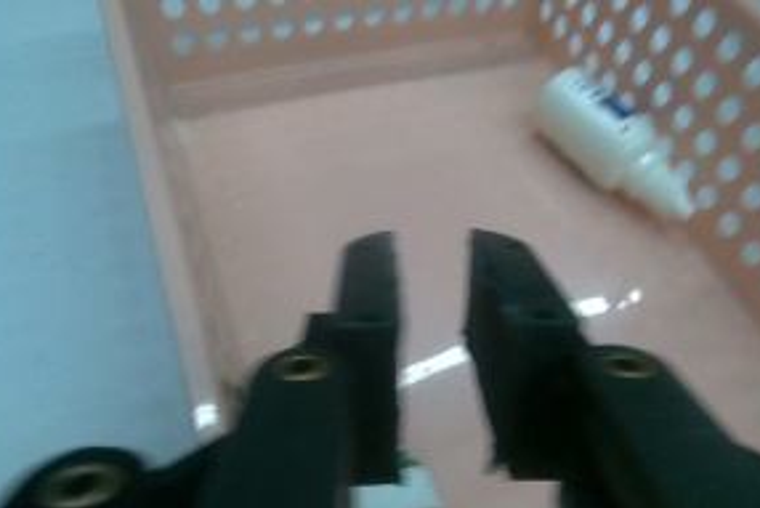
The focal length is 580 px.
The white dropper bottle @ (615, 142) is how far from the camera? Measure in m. 0.238 m
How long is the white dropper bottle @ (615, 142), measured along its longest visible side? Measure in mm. 83 mm
